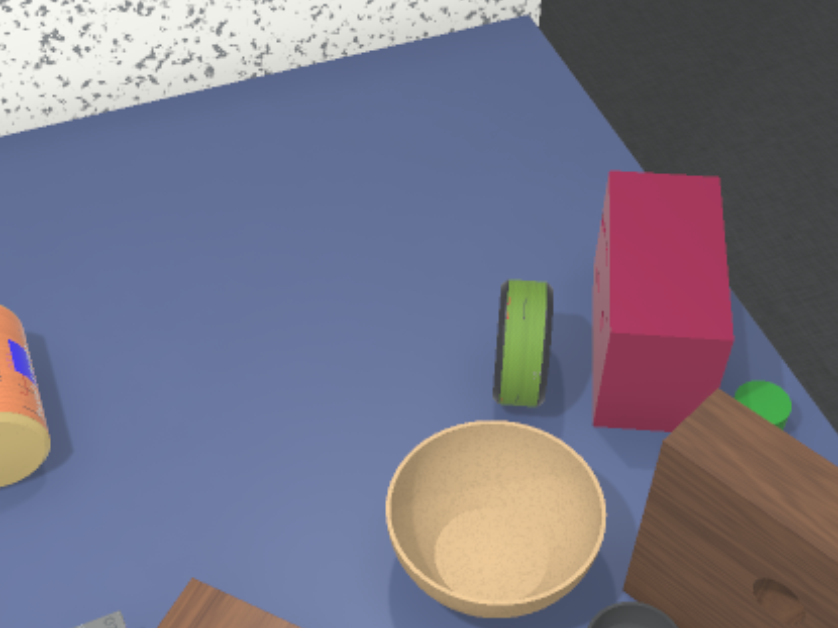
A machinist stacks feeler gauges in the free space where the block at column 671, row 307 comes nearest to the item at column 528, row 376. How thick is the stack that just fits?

0.03 m

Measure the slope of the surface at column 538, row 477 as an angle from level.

59 degrees

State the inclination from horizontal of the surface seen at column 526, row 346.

44 degrees

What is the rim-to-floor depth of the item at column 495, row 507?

0.05 m

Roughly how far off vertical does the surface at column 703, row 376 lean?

0 degrees

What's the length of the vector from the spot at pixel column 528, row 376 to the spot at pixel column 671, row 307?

0.10 m

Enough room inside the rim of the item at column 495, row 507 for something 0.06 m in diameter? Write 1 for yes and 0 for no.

1

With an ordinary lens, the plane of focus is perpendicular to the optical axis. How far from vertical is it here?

48 degrees

